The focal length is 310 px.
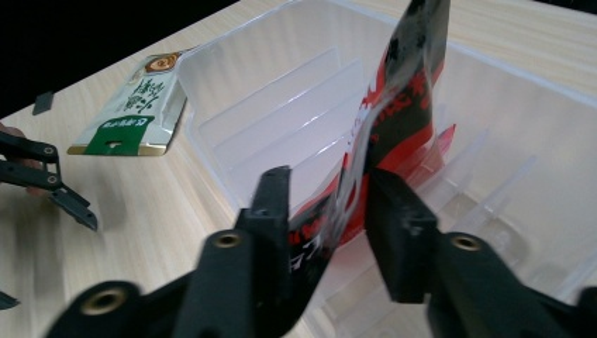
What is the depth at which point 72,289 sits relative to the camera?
226 mm

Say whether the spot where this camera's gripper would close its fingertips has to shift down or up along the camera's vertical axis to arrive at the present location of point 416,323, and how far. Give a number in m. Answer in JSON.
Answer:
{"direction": "down", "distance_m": 0.078}

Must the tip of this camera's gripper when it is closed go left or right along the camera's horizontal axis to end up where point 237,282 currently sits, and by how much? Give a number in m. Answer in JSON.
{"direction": "left", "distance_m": 0.020}

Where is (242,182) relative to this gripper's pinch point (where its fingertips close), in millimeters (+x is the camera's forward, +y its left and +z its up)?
(80, 43, -2)

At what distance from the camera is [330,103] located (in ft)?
0.74

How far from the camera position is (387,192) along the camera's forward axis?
86 mm

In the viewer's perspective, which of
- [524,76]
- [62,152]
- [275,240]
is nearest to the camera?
[275,240]

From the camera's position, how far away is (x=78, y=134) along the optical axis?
34.8cm

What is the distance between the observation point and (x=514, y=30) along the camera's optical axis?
31.4cm

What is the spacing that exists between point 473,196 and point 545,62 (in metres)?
0.17

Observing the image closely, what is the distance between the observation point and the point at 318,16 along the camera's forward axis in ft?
0.79

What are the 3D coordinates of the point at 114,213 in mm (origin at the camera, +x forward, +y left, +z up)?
(264, 159, -39)

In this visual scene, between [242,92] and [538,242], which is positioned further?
[242,92]

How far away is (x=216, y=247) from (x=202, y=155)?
0.15m

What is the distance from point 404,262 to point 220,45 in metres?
0.21

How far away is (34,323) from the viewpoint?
0.707ft

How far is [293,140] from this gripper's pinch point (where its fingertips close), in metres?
0.10

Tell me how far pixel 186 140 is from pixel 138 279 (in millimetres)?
137

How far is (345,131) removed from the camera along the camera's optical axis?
0.710ft

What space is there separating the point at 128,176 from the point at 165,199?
2.22 inches

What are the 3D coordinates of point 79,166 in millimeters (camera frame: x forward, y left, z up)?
(311, 224, 2)

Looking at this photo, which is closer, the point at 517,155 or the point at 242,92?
the point at 517,155

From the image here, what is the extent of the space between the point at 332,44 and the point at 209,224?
174mm

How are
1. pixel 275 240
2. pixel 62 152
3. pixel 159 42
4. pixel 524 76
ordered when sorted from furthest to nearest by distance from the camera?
pixel 159 42, pixel 62 152, pixel 524 76, pixel 275 240

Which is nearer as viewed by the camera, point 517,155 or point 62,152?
point 517,155

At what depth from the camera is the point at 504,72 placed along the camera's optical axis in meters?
0.15

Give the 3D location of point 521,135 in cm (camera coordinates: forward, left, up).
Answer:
(15.8, -11.7, 1.7)
